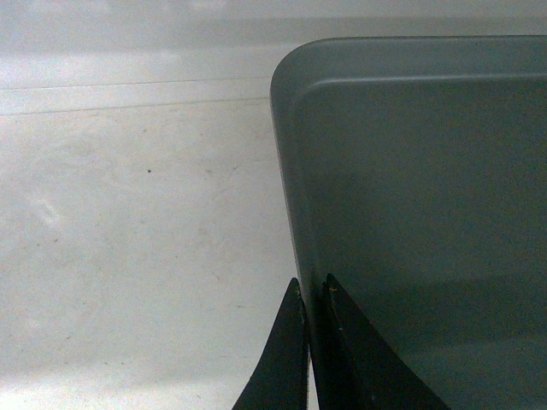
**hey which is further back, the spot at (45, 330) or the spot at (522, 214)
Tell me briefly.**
That's the spot at (45, 330).

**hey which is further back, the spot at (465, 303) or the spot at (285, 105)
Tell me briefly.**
That's the spot at (285, 105).

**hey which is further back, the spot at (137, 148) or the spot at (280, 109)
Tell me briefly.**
That's the spot at (137, 148).

